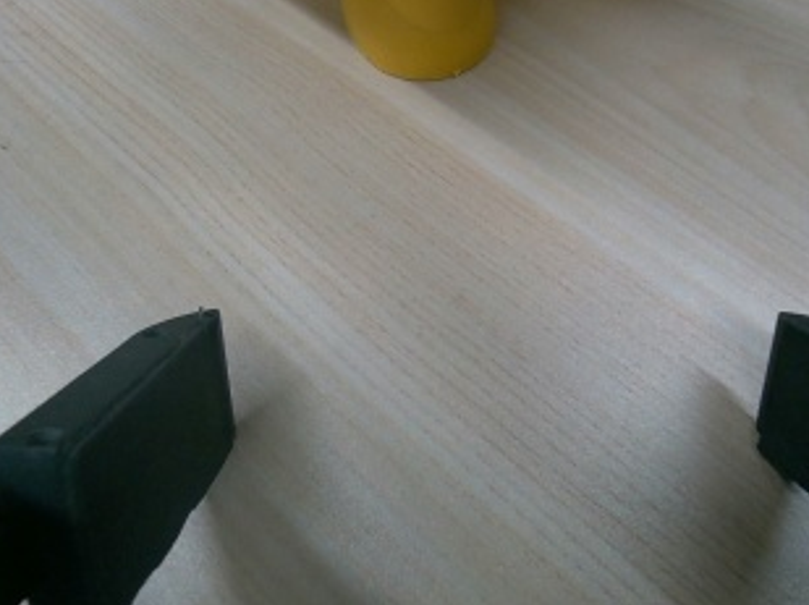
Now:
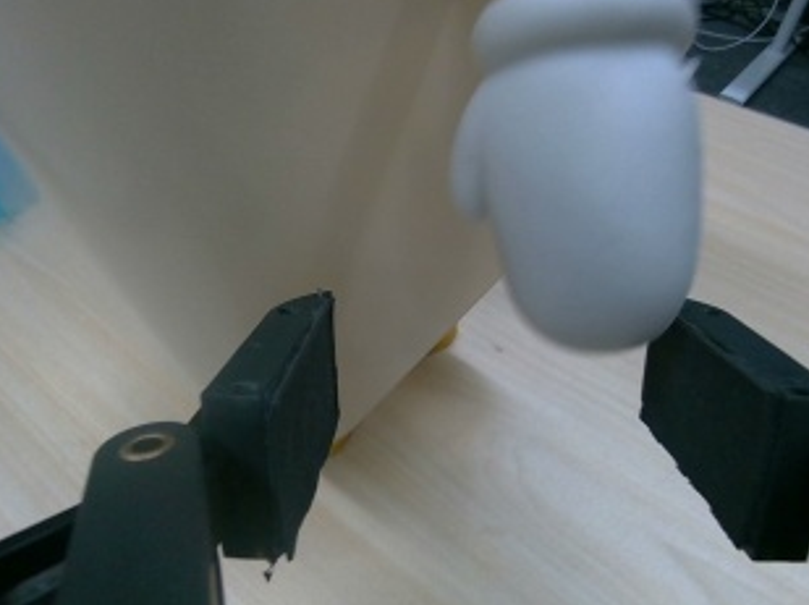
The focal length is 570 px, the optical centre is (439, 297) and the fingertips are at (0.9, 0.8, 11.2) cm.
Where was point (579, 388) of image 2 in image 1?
out of view
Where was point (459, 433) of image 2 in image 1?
[692, 60]
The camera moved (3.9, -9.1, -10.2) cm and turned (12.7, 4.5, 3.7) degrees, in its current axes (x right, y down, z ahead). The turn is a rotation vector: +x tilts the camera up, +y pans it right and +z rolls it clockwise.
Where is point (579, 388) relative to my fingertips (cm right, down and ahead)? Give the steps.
Same point in image 1: out of view, so can't triangulate
Estimated depth: about 27.2 cm
Right of the camera = (x - centre x) * depth / focal length = (579 - 439) * 27.2 / 570 = 6.7 cm
Down from the camera = (y - centre y) * depth / focal length = (388 - 297) * 27.2 / 570 = 4.3 cm
Offset = (right, down, depth) - fingertips = (6.7, 4.3, 27.2) - (0.9, 0.8, 11.2) = (5.8, 3.5, 16.0) cm
Would the fingertips close on that exact spot? no
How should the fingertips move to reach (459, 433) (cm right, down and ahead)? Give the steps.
Same point in image 1: (692, 60)
Lens distortion: small
Corrected for the turn = (692, 60) rotated by (-12.7, -4.5, -3.7) degrees = (616, 190)
Disparity in y = 190 - 433 = -243 px
Pixels from centre = 190 - 297 = -107 px
Depth = (focal length * move down - pixels from centre * move ahead) / disparity = (570 * (-9.1) - (-107) * (-10.2)) / (-243) = (-5187 - 1091.4) / (-243) = -6278.4 / (-243) = 25.8 cm
Right of the camera = (x - centre x) * depth / focal length = (459 - 439) * 25.8 / 570 = 0.9 cm
Down from the camera = (y - centre y) * depth / focal length = (433 - 297) * 25.8 / 570 = 6.2 cm
Offset = (right, down, depth) - fingertips = (0.9, 6.2, 25.8) - (0.9, 0.8, 11.2) = (0.0, 5.4, 14.6) cm
Would the fingertips close on that exact spot? no
